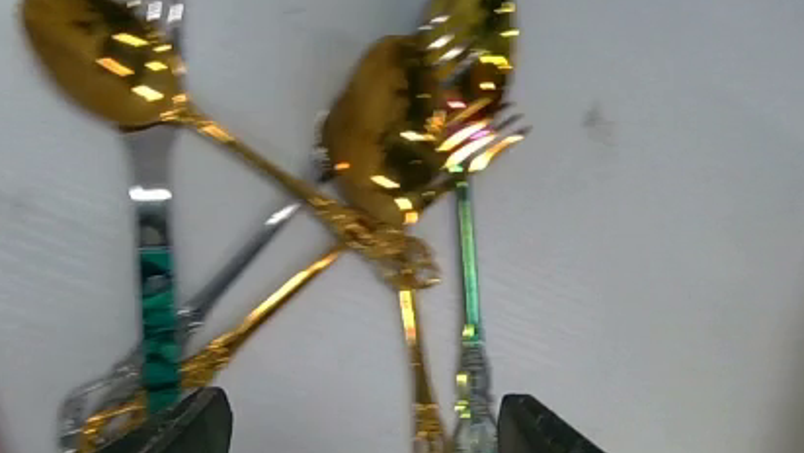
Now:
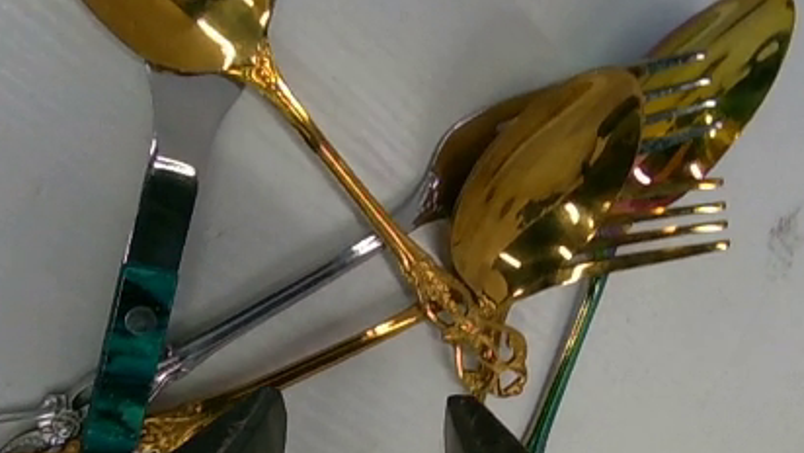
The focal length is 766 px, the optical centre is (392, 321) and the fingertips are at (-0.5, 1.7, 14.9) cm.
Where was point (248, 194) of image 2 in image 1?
[204, 195]
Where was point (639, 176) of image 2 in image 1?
[453, 104]
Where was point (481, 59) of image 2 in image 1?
[322, 68]
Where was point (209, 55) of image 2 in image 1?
[151, 110]
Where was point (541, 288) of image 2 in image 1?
[425, 205]
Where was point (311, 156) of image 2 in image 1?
[235, 158]
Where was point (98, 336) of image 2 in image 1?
[138, 318]
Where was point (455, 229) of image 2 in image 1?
[339, 173]
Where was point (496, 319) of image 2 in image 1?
[401, 234]
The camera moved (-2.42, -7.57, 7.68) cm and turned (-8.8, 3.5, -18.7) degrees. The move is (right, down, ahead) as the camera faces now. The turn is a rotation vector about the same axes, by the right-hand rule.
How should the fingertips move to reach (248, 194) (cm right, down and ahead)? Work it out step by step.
Same point in image 1: (204, 195)
Lens distortion: small
Without the rotation = (204, 195) rotated by (8.8, -3.5, 18.7) degrees = (218, 3)
Disparity in y = 3 − 194 = -191 px
Pixels from centre = 3 − 321 = -318 px
Depth = (focal length × move down − pixels from centre × move ahead) ÷ disparity = (766 × (-7.57) − (-318) × 7.68) ÷ (-191) = (-5798.62 − (-2442.24)) ÷ (-191) = -3356.38 ÷ (-191) = 17.6 cm
Right of the camera = (x − centre x) × depth ÷ focal length = (248 − 392) × 17.6 ÷ 766 = -3.3 cm
Down from the camera = (y − centre y) × depth ÷ focal length = (194 − 321) × 17.6 ÷ 766 = -2.9 cm
Offset = (right, down, depth) − fingertips = (-3.3, -2.9, 17.6) − (-0.5, 1.7, 14.9) = (-2.8, -4.6, 2.7) cm
Would the fingertips close on that exact spot? no
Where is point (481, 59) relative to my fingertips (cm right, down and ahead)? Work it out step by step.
Same point in image 1: (322, 68)
Lens distortion: small
Without the rotation = (322, 68) rotated by (8.8, -3.5, 18.7) degrees = (380, -88)
Disparity in y = -88 − 59 = -147 px
Pixels from centre = -88 − 321 = -409 px
Depth = (focal length × move down − pixels from centre × move ahead) ÷ disparity = (766 × (-7.57) − (-409) × 7.68) ÷ (-147) = (-5798.62 − (-3141.12)) ÷ (-147) = -2657.5 ÷ (-147) = 18.1 cm
Right of the camera = (x − centre x) × depth ÷ focal length = (481 − 392) × 18.1 ÷ 766 = 2.1 cm
Down from the camera = (y − centre y) × depth ÷ focal length = (59 − 321) × 18.1 ÷ 766 = -6.2 cm
Offset = (right, down, depth) − fingertips = (2.1, -6.2, 18.1) − (-0.5, 1.7, 14.9) = (2.6, -7.9, 3.2) cm
Would the fingertips close on that exact spot? no
